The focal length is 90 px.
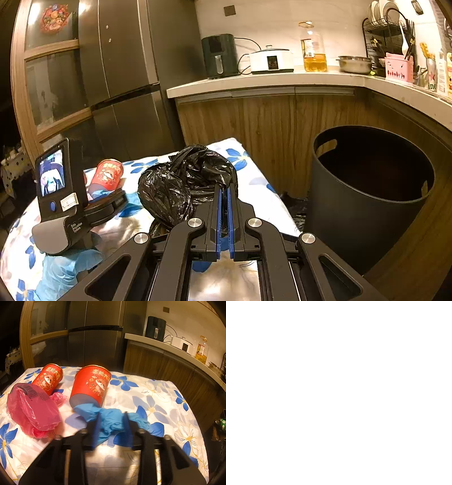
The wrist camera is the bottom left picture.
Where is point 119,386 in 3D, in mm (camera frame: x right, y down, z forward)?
(19, -18, 229)

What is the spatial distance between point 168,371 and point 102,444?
0.694m

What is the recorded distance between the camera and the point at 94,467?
0.080 meters

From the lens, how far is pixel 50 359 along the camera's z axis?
0.837 metres

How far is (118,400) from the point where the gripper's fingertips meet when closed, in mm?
59

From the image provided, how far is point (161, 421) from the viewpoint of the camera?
0.506 feet

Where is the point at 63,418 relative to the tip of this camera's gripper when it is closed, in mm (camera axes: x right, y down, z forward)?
(-85, 9, 1)

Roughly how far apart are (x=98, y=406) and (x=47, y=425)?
0.079m

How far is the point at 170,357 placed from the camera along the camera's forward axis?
1.683 feet

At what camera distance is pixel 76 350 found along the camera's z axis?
2.711 feet

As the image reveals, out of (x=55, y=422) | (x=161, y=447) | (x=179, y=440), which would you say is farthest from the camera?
(x=179, y=440)

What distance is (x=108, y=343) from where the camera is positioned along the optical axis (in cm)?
60.3

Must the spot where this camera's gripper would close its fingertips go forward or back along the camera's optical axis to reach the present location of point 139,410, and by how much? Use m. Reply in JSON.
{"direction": "forward", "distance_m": 0.041}

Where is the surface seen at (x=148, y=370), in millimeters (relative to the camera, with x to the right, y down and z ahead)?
(299, -194, 672)

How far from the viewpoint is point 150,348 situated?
568 millimetres

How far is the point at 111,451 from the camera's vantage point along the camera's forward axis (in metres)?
0.101

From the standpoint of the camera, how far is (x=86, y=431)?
77mm

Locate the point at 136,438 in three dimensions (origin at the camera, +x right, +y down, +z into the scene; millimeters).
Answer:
(23, 42, 72)

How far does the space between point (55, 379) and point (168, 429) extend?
263 mm

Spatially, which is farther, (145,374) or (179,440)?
(145,374)

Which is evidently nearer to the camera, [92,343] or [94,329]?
[94,329]

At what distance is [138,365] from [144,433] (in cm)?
71.0

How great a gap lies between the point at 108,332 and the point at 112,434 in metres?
0.674

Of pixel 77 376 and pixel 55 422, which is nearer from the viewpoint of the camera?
pixel 55 422

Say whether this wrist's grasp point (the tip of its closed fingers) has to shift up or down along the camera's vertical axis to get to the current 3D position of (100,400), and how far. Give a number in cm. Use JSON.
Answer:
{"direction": "up", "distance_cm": 2.4}

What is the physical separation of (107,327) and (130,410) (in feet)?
2.140

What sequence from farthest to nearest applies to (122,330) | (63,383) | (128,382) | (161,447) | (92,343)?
(92,343) → (122,330) → (128,382) → (63,383) → (161,447)
